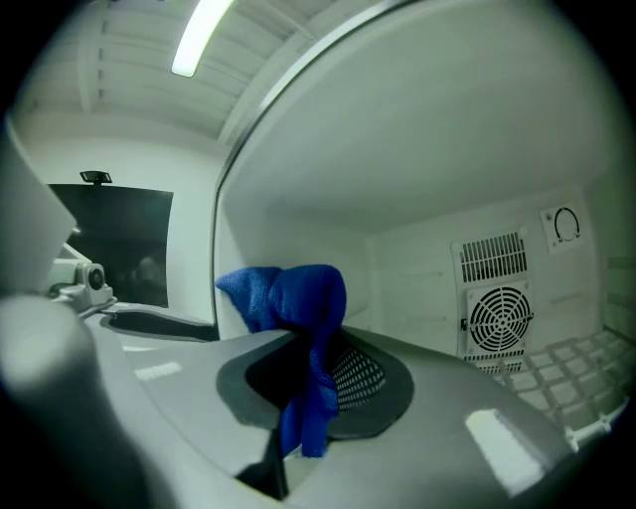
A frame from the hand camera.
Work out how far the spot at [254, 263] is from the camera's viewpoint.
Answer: 4.0 inches
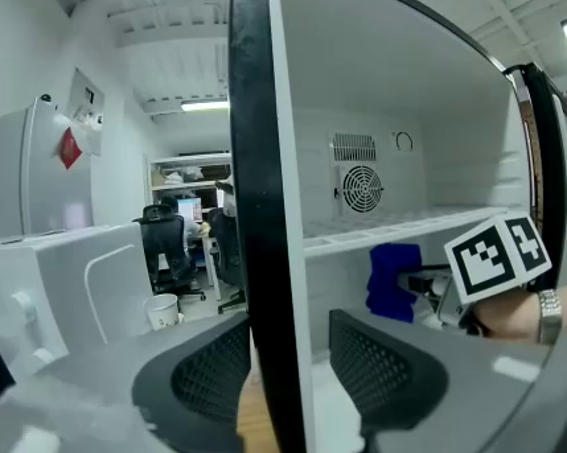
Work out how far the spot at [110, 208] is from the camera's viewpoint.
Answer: 62.6 inches
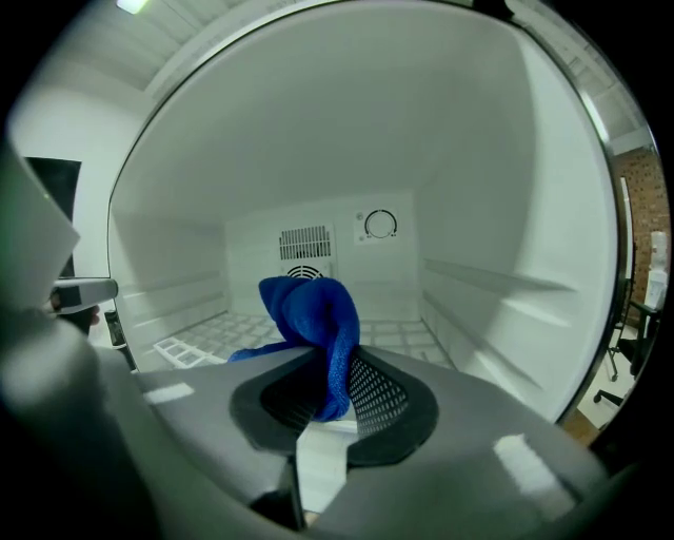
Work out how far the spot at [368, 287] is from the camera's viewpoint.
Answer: 9.2 inches
